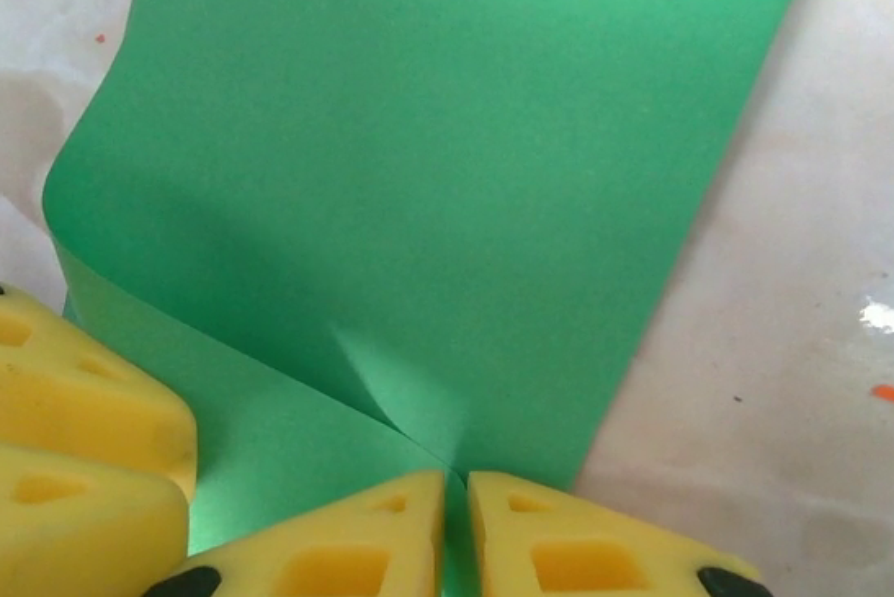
the small orange fleck at pixel column 888, row 393 L-R distance from jaws: 4.9 centimetres to the right
the green sheet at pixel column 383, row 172 L-R distance from jaws: 1.1 centimetres to the left
approach-axis distance from the gripper tips to the green sheet: 2.0 centimetres
